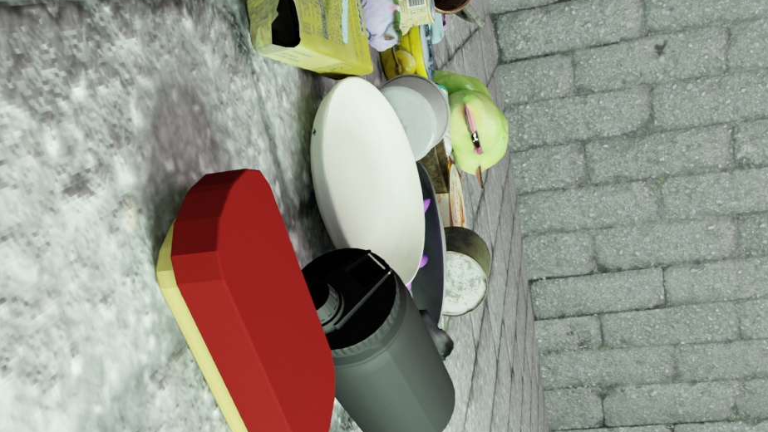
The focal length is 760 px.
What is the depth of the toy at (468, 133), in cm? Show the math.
Edges: (454, 72), (480, 183)
Real size ≈ 16.4 cm
Apparent size = sqrt((480 - 454)^2 + (183 - 72)^2) = 114 px
Distance = focal length * real size / apparent size = 760 * 16.4 / 114 = 109.3 cm
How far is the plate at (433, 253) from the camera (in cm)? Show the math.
Edges: (425, 167), (422, 310)
Real size ≈ 15.1 cm
Apparent size = sqrt((425 - 422)^2 + (310 - 167)^2) = 143 px
Distance = focal length * real size / apparent size = 760 * 15.1 / 143 = 80.3 cm
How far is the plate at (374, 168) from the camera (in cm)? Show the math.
Edges: (367, 81), (402, 280)
Real size ≈ 17.1 cm
Apparent size = sqrt((402 - 367)^2 + (280 - 81)^2) = 202 px
Distance = focal length * real size / apparent size = 760 * 17.1 / 202 = 64.3 cm
